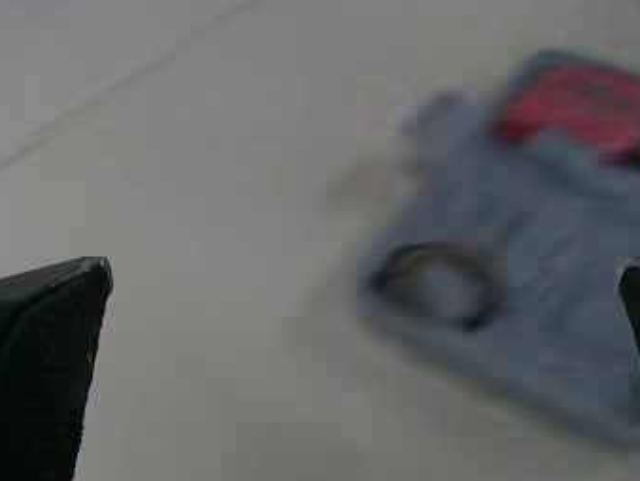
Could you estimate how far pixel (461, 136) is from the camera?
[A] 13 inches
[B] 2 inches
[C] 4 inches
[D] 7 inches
A
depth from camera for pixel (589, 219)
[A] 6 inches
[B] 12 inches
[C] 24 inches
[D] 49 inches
B
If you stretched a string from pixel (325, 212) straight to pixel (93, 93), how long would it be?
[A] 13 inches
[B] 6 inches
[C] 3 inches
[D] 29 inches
B
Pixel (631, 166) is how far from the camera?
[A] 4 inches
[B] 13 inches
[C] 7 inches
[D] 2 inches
B
